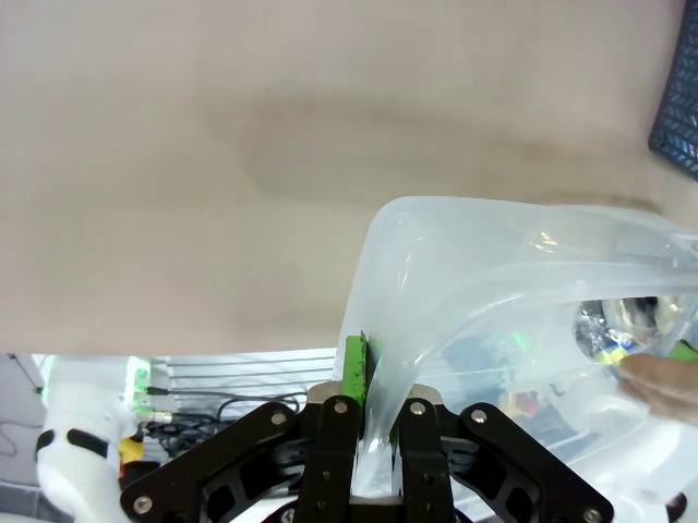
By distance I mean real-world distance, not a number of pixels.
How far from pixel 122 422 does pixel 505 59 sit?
0.615 meters

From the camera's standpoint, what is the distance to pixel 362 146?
30.9 cm

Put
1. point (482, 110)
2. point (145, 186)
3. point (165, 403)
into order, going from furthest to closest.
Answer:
point (165, 403), point (482, 110), point (145, 186)

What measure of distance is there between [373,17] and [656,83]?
36.5 cm

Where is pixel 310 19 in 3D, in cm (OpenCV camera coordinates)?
(-2.7, -17.6, 24.1)

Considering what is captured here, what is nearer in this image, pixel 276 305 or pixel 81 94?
pixel 81 94

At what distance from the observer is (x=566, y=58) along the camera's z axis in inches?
11.77

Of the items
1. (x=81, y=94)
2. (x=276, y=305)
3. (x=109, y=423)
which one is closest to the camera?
(x=81, y=94)

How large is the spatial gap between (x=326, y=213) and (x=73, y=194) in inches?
8.54

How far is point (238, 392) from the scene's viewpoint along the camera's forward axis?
651 millimetres

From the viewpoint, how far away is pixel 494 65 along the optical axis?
0.957ft

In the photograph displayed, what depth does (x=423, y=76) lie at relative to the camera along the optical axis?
0.937 feet

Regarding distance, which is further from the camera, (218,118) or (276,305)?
(276,305)

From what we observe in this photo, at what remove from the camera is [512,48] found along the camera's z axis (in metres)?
0.285

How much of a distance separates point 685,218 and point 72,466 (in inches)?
38.19

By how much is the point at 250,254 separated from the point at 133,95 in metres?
0.167

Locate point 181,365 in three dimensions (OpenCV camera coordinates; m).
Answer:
(-0.267, 0.157, 0.581)

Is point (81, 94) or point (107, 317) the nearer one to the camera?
point (81, 94)

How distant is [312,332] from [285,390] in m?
0.315

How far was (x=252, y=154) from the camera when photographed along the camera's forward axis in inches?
11.39

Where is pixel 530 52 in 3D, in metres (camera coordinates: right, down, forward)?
(0.162, -0.191, 0.290)

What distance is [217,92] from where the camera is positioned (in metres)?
0.254

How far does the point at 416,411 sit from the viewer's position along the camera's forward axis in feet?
0.351
